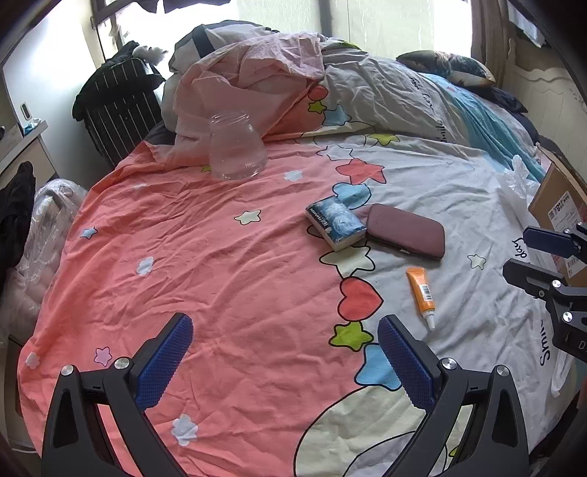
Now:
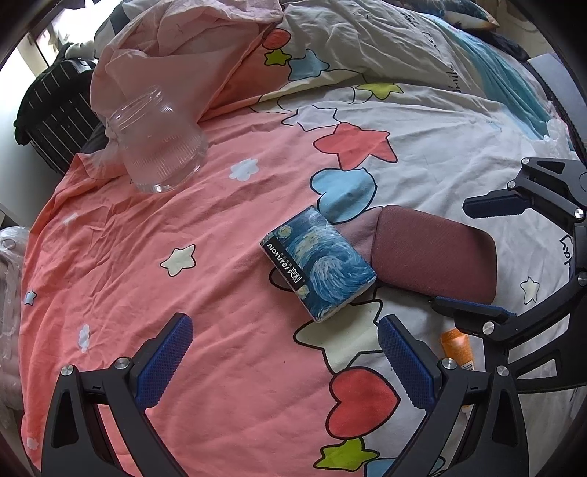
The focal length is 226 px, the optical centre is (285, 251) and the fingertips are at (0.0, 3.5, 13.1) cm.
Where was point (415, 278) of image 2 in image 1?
[389, 235]
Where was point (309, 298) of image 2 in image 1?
[331, 233]
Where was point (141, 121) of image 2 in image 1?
[229, 130]
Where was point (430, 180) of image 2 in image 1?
[404, 194]
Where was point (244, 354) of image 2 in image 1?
[289, 266]
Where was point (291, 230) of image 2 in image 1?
[323, 204]
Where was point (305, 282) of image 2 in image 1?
[330, 226]
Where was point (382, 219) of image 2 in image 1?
[372, 209]
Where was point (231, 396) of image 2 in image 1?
[278, 289]
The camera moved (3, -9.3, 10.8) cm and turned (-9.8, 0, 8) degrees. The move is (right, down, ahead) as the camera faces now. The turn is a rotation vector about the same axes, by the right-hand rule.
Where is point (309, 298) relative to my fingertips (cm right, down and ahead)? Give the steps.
Match in image 1: (331, 233)
Lens distortion: small
Corrected for the turn = (331, 233) rotated by (9.8, 0, -8) degrees = (327, 187)
Disparity in y = 187 - 298 = -111 px
Pixels from centre = 187 - 251 = -64 px
Depth = (focal length * move down - pixels from centre * move ahead) / disparity = (226 * (-9.3) - (-64) * 10.8) / (-111) = (-2101.8 - (-691.2)) / (-111) = -1410.6 / (-111) = 12.7 cm
Right of the camera = (x - centre x) * depth / focal length = (309 - 285) * 12.7 / 226 = 1.3 cm
Down from the camera = (y - centre y) * depth / focal length = (298 - 251) * 12.7 / 226 = 2.6 cm
From the fingertips = (right, down, depth) - fingertips = (1.3, 2.6, 12.7) - (0.0, 3.5, 13.1) = (1.3, -0.9, -0.4) cm
Would closing now pinch that exact spot? yes
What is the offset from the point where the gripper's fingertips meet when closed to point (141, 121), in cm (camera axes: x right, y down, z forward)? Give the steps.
Match in image 1: (229, 130)
Lens distortion: too large to triangulate
Depth by eye ≈ 15.9 cm
Right of the camera ≈ -14.0 cm
Down from the camera ≈ -12.6 cm
From the fingertips = (right, down, depth) - fingertips = (-14.0, -12.6, 15.9) - (0.0, 3.5, 13.1) = (-14.0, -16.1, 2.8) cm
Would closing now pinch that exact spot? no
